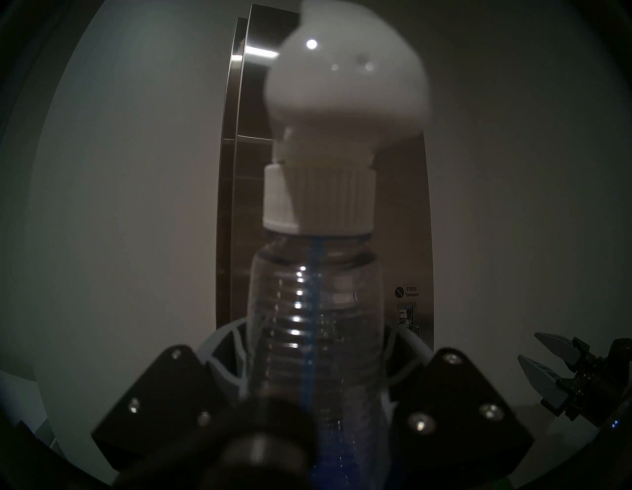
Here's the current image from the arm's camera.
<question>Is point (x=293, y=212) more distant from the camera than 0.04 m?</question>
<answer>yes</answer>
